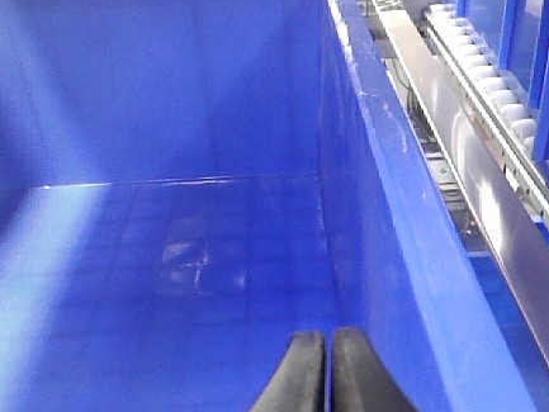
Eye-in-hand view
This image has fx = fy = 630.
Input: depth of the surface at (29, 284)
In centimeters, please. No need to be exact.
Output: Roughly 45 cm.
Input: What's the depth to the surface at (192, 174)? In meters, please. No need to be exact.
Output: Somewhere near 0.55 m.
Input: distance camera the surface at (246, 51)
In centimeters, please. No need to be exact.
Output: It's about 49 cm away.
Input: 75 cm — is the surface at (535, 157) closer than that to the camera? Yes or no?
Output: yes
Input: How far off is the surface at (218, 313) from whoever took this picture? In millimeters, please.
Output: 410 mm or so.
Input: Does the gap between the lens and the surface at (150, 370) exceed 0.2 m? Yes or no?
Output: yes
